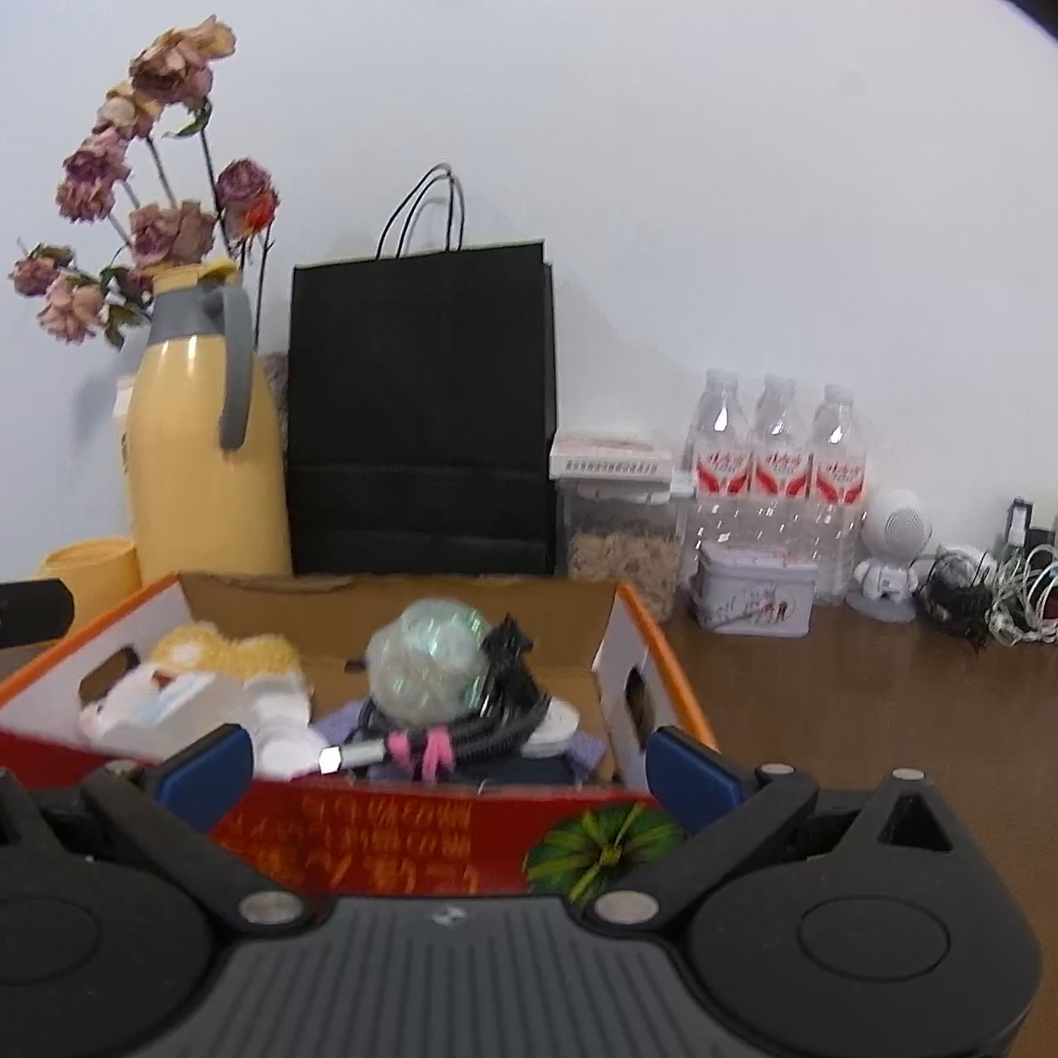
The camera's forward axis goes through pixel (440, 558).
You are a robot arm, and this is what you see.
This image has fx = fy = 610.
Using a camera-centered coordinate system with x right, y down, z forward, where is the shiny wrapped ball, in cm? (-1.0, 3.1, 25.3)
